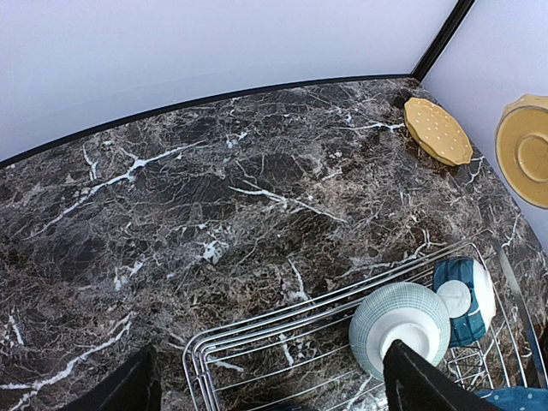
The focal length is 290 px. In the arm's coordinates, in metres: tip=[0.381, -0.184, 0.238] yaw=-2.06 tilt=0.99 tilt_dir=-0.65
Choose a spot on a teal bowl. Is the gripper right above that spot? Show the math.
Teal bowl: at (406, 312)
Where the gripper would land: (222, 367)
Error right in the picture ~ 0.155 m
Error up in the picture ~ 0.039 m
Picture right, in the arm's axes = (cos(yaw), sin(yaw)) = (cos(-2.06), sin(-2.06)) = (-0.470, -0.883)
Picture up, in the arm's axes = (-sin(yaw), cos(yaw)) = (0.883, -0.470)
Move = error right * picture right + error up * picture up = 0.155 * (-0.470, -0.883) + 0.039 * (0.883, -0.470) = (-0.038, -0.155) m
New position = tip + move = (0.381, -0.184) + (-0.038, -0.155) = (0.343, -0.339) m
Distance to move = sqrt((-0.038)**2 + (-0.155)**2) = 0.160 m
Lined up (within 0.02 m)? 0.160 >= 0.02, so no
